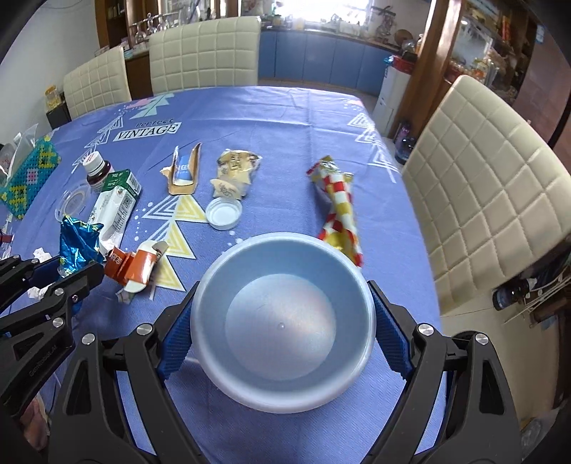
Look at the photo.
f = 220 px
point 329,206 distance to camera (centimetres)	25.7
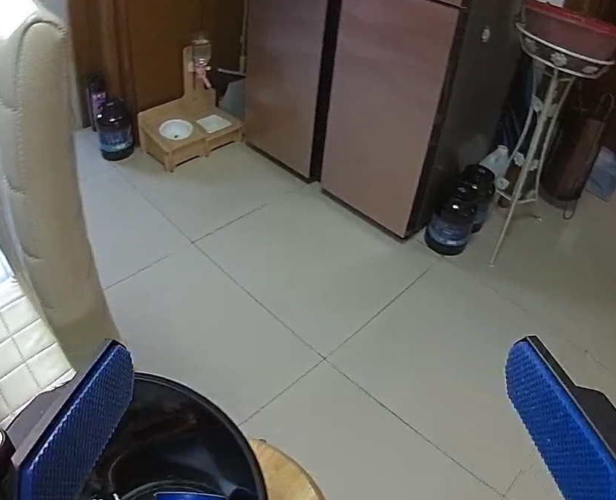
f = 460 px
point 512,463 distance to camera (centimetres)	97.2
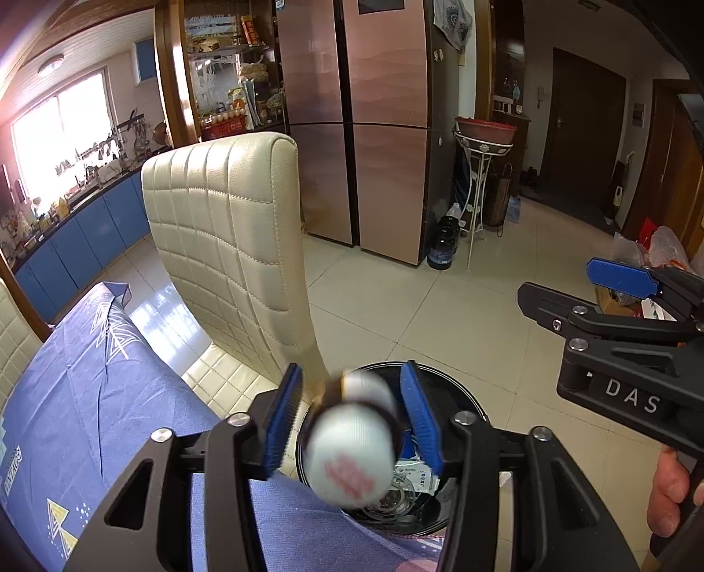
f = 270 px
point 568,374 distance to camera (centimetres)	6.2
